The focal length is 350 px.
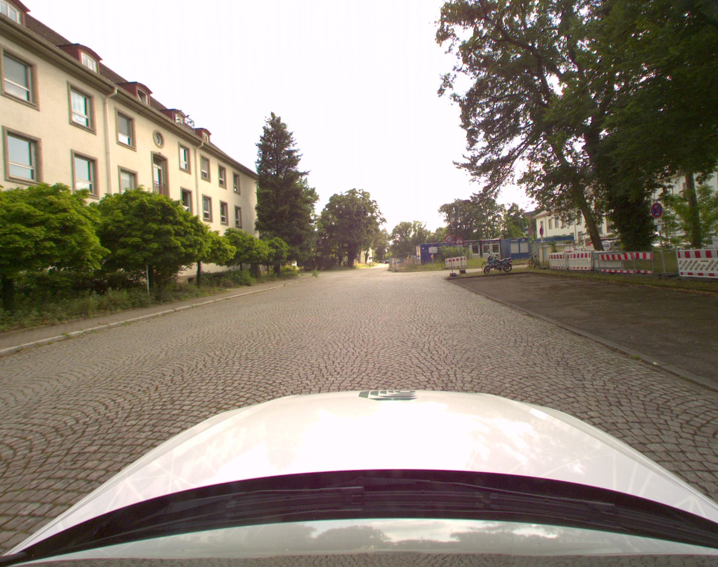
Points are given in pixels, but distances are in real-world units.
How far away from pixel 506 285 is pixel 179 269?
16.3 meters

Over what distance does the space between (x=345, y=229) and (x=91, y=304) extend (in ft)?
198

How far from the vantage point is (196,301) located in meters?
17.5

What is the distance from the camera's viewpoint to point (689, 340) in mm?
5256

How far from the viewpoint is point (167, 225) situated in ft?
51.7

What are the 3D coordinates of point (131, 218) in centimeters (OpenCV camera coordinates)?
(-937, -271, 1493)

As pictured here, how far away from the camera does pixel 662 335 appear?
566cm

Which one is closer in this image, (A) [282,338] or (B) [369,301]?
(A) [282,338]

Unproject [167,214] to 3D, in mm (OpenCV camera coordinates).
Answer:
(-8378, -3027, 15744)

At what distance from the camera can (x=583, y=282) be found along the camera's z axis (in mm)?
14116

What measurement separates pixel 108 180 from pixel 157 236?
26.4ft

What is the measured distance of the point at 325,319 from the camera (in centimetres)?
931

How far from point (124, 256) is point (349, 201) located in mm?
57770

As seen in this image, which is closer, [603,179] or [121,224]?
[121,224]

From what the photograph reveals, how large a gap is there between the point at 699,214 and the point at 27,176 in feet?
132

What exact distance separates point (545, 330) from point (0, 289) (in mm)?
18169

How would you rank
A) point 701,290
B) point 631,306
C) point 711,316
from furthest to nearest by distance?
1. point 701,290
2. point 631,306
3. point 711,316

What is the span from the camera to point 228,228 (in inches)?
1346

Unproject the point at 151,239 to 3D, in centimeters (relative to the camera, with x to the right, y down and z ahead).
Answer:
(-873, -189, 1529)

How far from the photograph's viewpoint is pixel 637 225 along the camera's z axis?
58.6 ft

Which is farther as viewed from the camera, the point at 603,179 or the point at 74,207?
the point at 603,179

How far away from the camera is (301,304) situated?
12.7 m

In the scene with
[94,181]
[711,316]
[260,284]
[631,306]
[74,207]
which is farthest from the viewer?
[260,284]
